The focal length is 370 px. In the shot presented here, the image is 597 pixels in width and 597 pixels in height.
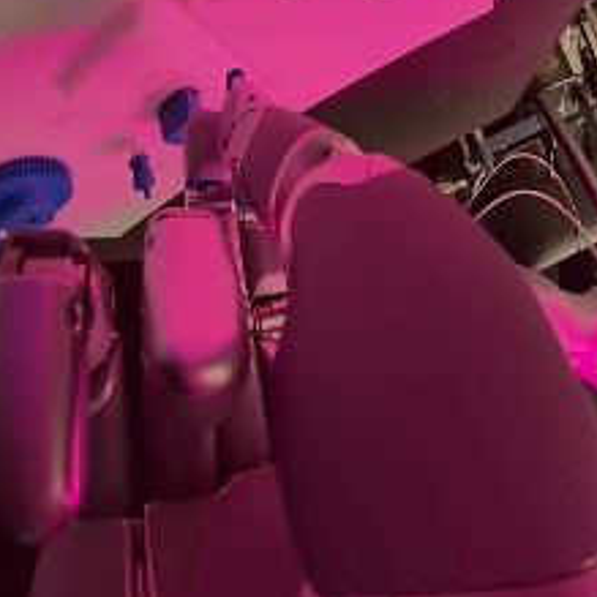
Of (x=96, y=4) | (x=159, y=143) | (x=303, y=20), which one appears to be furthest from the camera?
(x=159, y=143)

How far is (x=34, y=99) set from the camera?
0.451 feet

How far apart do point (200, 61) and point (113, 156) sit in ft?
0.307

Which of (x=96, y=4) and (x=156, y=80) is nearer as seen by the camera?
(x=96, y=4)

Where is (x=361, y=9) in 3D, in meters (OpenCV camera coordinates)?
(0.032, -0.124, 0.169)

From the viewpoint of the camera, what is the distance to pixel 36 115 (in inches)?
5.83

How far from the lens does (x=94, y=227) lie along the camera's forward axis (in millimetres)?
310

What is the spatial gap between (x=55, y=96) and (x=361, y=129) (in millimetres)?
295

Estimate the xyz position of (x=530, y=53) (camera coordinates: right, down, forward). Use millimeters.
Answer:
(264, -220, 325)

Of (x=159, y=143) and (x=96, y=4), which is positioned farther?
(x=159, y=143)

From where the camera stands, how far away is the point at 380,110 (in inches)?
13.16

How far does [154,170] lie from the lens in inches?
10.27

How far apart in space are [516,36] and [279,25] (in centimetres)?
26.8

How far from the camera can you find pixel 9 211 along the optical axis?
0.179 metres

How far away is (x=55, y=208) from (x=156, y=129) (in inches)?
3.01

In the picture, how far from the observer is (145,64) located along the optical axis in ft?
0.496

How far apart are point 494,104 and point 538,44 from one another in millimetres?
165

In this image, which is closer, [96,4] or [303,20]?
[96,4]

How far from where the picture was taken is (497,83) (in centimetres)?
38.5

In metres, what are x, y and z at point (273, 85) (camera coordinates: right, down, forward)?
(-0.017, -0.107, 0.215)

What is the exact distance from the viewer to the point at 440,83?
324 millimetres

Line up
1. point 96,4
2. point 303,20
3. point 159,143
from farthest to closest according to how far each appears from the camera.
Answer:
point 159,143 → point 303,20 → point 96,4

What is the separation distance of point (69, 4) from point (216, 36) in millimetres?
70
